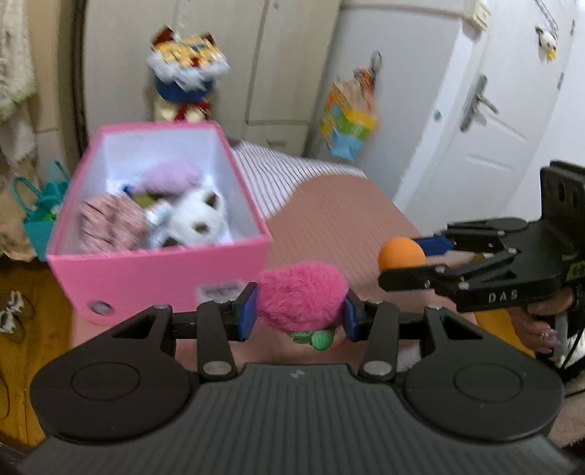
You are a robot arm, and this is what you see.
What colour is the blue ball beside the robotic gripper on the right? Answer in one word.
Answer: Orange
What is the distance between the pink box at <161, 271> and the pink pompom at <302, 296>, measured point to point in cm? No need to be exact.
Answer: 14
Judging by depth only, is the pink knitted ball at <109, 223> nearer to the viewer than the white plush at <199, 216>?
Answer: Yes.
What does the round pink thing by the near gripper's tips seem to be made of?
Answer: It seems to be made of yarn or a similar soft fibre.
Looking at this photo, what's the depth of the pink box at <161, 271> in cm? No need to be exact.
Answer: 21
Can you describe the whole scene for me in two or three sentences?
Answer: A black gripper reaches over a surface in a room, with a fuzzy pink ball at its tips and an open pink box of soft-looking items behind it. On the right, another black robotic gripper is next to an orange ball. A white door with a handle and pale cabinet-like panels are in the background.
Distance from camera: which is greater, the lilac plush at <172, 176> or the point at <391, 104>?
Answer: point at <391, 104>
